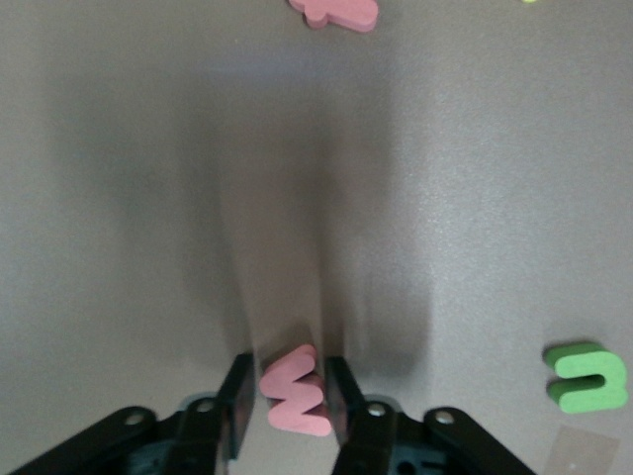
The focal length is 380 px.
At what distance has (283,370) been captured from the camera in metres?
0.15

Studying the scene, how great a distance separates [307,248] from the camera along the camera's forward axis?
0.15 metres

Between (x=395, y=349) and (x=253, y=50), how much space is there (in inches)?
4.92

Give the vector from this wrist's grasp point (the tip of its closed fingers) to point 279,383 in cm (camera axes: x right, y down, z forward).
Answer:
(-0.5, -0.3, -1.4)

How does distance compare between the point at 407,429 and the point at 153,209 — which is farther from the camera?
the point at 153,209

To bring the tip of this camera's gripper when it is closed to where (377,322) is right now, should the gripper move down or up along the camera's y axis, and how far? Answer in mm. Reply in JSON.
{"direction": "up", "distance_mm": 27}

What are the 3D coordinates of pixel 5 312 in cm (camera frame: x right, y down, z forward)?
(-13.2, 3.1, 15.9)

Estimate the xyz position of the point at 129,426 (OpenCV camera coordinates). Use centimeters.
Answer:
(-5.2, 5.1, 10.4)

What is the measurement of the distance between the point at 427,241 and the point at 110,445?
0.385ft

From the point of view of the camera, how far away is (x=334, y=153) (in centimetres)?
14.1

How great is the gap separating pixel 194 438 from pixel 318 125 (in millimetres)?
107

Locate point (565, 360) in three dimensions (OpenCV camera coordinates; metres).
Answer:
(0.091, 0.045, 0.140)

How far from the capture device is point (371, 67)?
0.445 feet

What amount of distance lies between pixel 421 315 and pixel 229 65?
0.387ft

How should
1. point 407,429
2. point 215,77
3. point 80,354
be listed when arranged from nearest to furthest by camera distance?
1. point 407,429
2. point 215,77
3. point 80,354

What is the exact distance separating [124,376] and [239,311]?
5.9 centimetres

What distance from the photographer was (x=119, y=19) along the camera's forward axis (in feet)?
0.45

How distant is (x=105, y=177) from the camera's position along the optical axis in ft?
0.48

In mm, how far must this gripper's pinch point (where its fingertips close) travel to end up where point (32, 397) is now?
114

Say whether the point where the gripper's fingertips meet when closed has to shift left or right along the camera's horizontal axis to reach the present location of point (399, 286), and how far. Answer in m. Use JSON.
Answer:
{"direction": "right", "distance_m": 0.042}

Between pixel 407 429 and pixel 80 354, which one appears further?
pixel 80 354

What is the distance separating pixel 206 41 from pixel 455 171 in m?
0.10

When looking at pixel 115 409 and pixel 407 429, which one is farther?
pixel 115 409

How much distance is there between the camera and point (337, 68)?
13.7 cm

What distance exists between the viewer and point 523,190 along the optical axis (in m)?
0.14

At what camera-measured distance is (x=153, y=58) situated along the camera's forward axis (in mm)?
140

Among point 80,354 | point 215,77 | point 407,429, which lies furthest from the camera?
point 80,354
